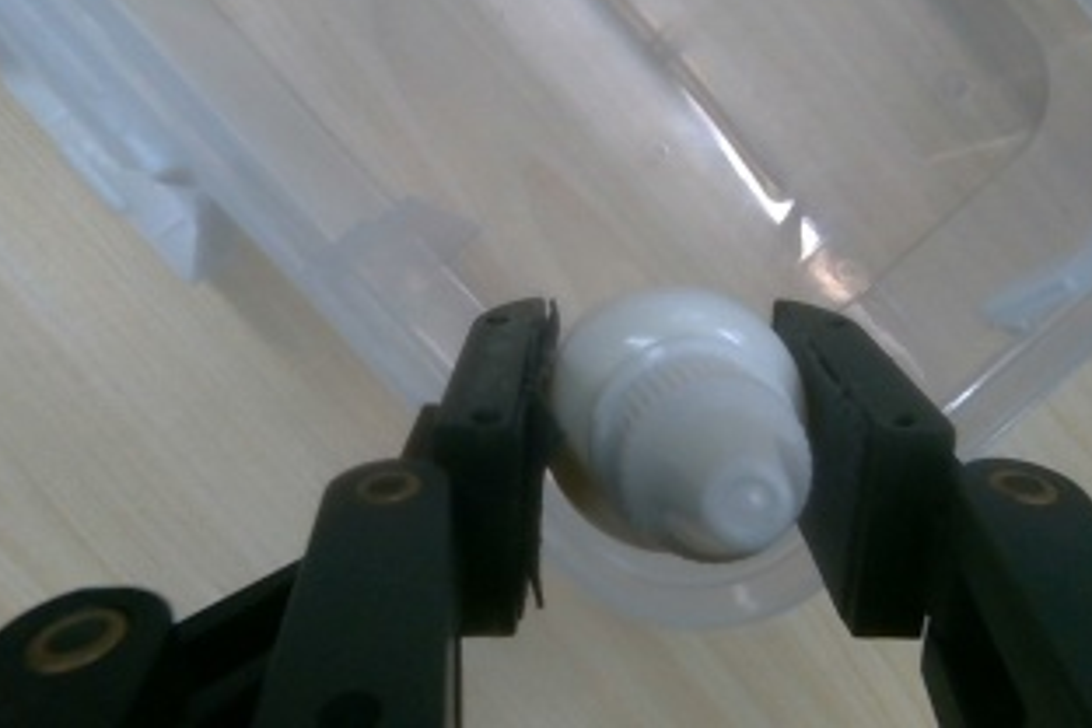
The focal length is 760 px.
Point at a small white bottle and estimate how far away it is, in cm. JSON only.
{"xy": [677, 397], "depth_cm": 7.7}
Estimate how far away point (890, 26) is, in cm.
22.3
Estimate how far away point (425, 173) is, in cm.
22.7
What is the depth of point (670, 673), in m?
0.24
